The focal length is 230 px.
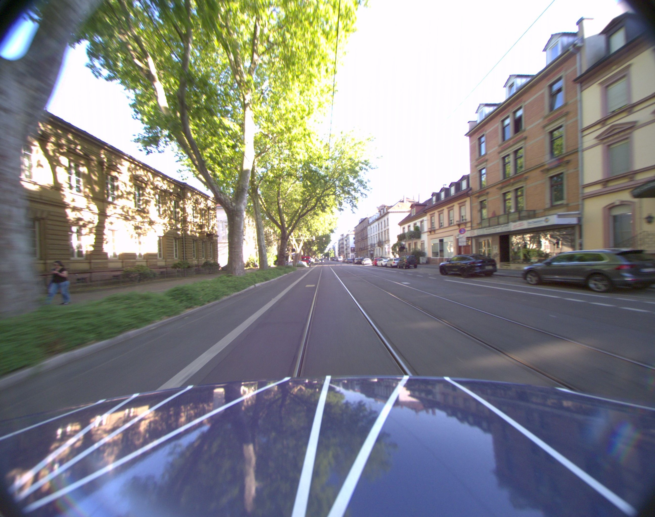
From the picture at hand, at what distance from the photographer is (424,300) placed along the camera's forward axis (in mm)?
8402

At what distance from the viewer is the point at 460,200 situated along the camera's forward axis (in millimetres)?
26993

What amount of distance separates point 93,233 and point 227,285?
12331 millimetres

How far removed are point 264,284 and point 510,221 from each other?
66.1 feet

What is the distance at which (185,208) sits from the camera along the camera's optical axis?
87.5 feet

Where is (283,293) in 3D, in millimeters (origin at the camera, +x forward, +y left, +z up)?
(11392, 2233, -1599)

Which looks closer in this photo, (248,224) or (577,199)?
(577,199)

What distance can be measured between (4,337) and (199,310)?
4.36 m

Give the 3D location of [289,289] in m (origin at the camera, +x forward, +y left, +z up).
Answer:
(12.96, 2.21, -1.58)

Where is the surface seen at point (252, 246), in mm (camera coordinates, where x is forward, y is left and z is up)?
(52350, 17444, 3326)

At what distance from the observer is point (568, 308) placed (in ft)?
23.4

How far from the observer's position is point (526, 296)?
359 inches

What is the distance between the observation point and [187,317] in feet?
22.8

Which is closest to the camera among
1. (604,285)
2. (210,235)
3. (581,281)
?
(604,285)

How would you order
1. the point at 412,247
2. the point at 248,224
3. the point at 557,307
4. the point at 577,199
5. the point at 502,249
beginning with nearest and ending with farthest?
the point at 557,307 < the point at 577,199 < the point at 502,249 < the point at 412,247 < the point at 248,224

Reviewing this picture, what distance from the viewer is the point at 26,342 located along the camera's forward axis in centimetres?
351

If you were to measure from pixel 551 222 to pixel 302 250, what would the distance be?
49.6 metres

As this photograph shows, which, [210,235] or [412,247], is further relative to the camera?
[412,247]

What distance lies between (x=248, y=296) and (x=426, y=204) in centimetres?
3759

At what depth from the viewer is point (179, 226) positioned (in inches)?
1005

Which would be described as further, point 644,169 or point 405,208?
point 405,208

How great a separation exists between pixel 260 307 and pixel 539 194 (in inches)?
859

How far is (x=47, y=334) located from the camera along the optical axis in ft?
12.2
